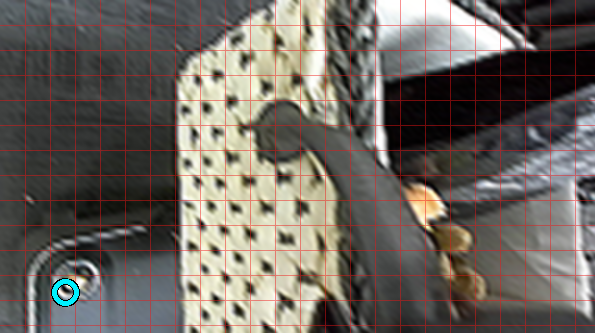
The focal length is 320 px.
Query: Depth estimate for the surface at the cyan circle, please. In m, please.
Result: 0.444 m
